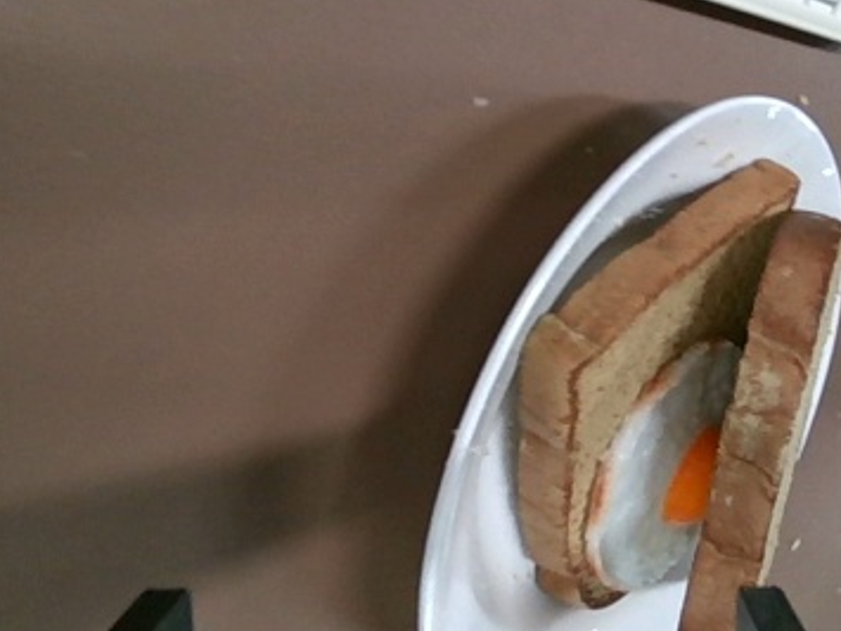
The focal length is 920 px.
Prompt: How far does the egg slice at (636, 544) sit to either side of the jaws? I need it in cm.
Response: right 4.5 cm

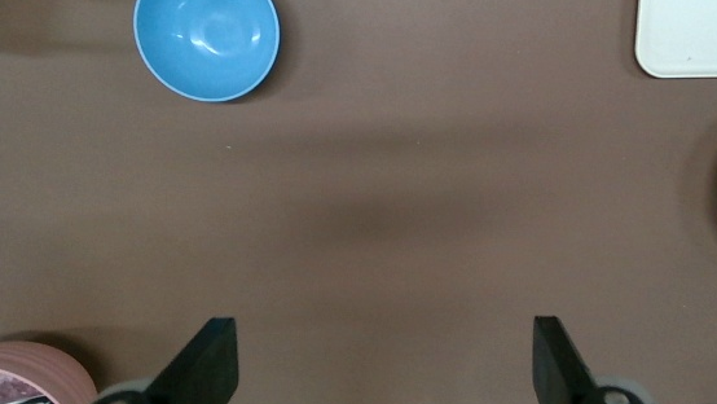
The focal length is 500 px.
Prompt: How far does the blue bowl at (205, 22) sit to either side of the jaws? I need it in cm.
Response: left 20.5 cm

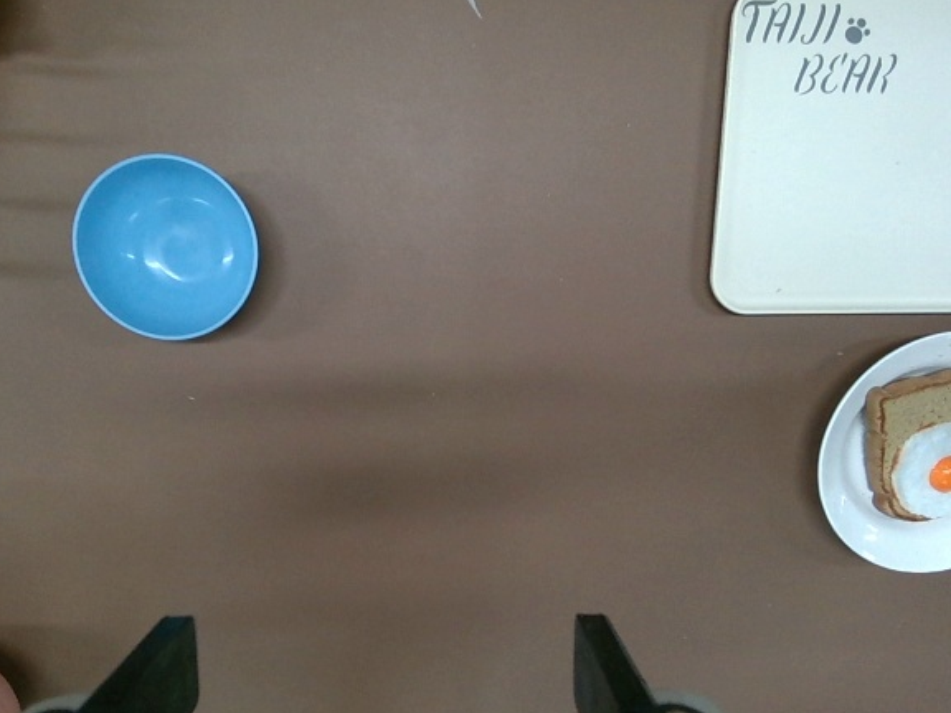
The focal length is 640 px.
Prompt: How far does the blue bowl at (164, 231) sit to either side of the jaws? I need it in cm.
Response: left 19.8 cm

